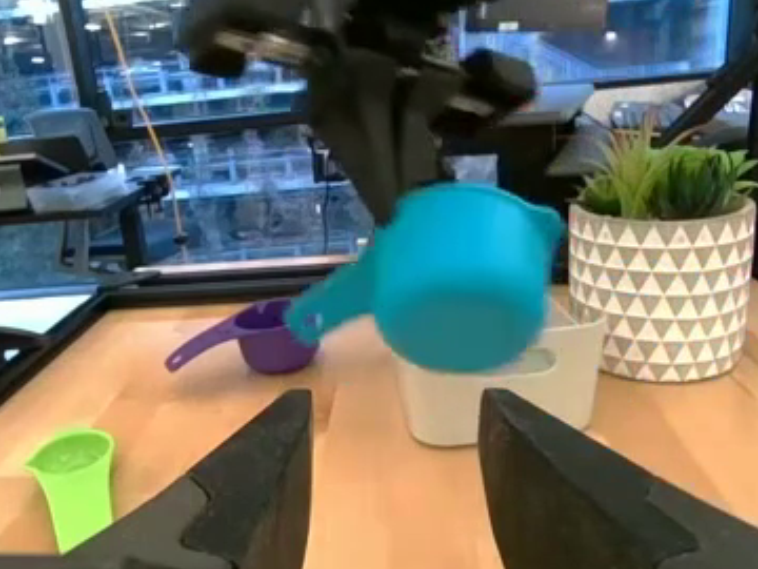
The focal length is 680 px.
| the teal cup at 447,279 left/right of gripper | Right |
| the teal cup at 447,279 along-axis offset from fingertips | 6.9 inches |
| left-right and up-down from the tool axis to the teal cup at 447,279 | 1.5 inches right, 1.4 inches down |
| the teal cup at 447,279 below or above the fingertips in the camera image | Above |
